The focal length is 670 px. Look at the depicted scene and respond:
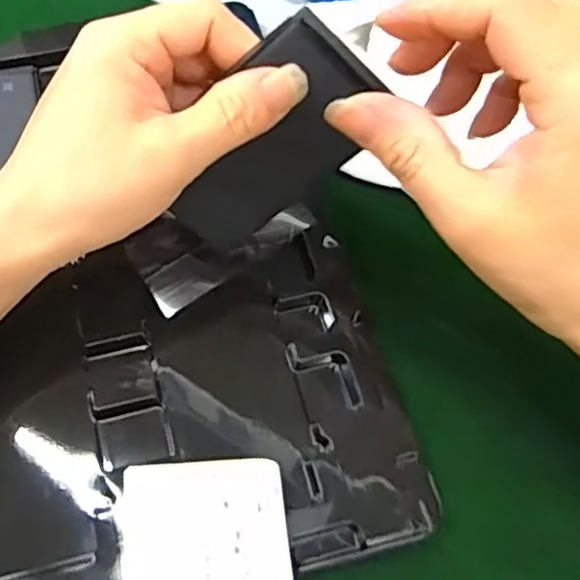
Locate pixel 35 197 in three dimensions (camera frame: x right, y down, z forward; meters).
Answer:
(-0.085, -0.031, 0.211)

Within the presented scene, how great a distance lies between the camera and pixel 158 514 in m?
0.266

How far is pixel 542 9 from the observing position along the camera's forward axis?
7.45 inches

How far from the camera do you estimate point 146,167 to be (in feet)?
0.695

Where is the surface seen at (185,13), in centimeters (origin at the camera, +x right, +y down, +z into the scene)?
(-3.5, -9.4, 21.4)

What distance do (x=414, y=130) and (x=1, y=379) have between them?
20.2 cm

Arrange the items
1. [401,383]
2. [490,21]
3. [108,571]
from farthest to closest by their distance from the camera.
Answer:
1. [401,383]
2. [108,571]
3. [490,21]

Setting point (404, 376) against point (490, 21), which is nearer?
point (490, 21)

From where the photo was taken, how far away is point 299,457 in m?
0.284

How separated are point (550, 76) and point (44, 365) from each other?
23.3 cm

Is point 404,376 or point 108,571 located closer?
point 108,571

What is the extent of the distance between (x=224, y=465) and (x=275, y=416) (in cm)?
3.1

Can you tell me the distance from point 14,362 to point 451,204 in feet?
0.645

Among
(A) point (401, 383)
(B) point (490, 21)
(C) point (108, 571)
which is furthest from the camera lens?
(A) point (401, 383)

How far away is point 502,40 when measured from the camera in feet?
0.629

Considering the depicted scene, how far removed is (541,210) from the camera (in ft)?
0.647

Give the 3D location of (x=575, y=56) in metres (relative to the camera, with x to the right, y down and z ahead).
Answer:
(0.075, -0.064, 0.186)

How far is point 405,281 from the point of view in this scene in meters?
0.316

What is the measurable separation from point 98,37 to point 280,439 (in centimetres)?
17.5

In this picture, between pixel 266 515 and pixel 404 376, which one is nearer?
pixel 266 515

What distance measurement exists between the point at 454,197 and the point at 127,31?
0.385ft

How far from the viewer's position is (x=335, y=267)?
31.5 centimetres

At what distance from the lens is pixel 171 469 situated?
273mm
